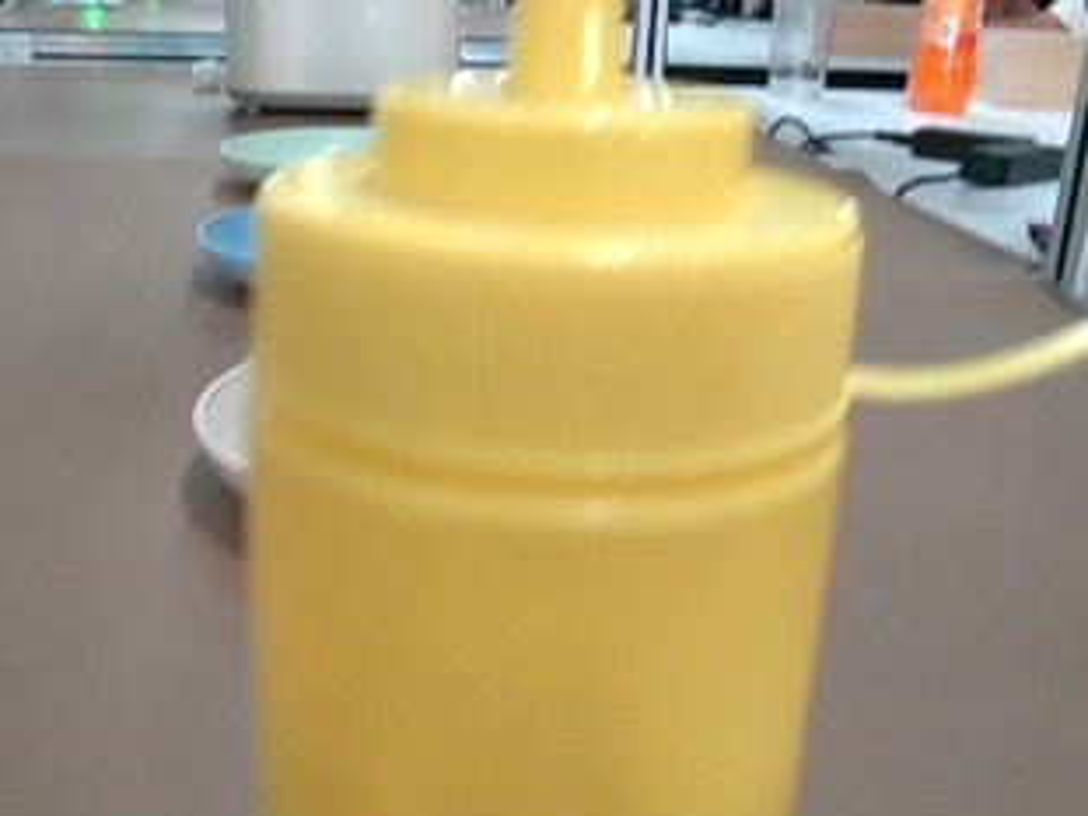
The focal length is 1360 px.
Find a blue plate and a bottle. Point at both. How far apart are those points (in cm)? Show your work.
Blue plate: pixel (229, 236), depth ≈ 76.5 cm
Bottle: pixel (550, 411), depth ≈ 10.9 cm
Difference in the image plane ≈ 18.0 cm
Depth difference = 76.5 − 10.9 = 65.6 cm
Straight-line distance = √(difference in the image plane² + depth difference²) = √(18.0² + 65.6²) = 68.0 cm
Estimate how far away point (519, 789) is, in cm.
12.1
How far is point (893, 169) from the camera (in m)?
1.229
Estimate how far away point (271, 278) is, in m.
0.124
